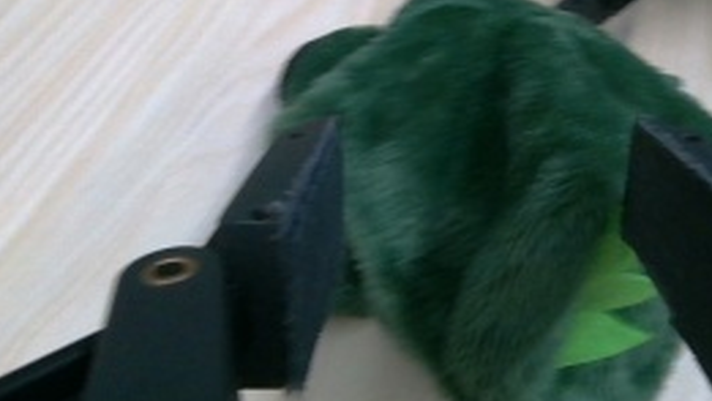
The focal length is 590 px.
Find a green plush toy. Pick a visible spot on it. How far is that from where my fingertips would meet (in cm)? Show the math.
Where the fingertips would meet: at (484, 165), depth ≈ 11.4 cm
Green plush toy: at (486, 96), depth ≈ 17.1 cm
Forward = object depth - fingertip depth = 17.1 - 11.4 = 5.7 cm
Right of the fingertips ≈ 0.6 cm
Down from the fingertips ≈ -1.6 cm
Total distance = sqrt(forward^2 + right^2 + down^2) = sqrt(5.7^2 + 0.6^2 + (-1.6)^2) = 6.0 cm
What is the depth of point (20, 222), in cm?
19.4
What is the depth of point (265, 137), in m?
0.222
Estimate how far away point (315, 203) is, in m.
0.084
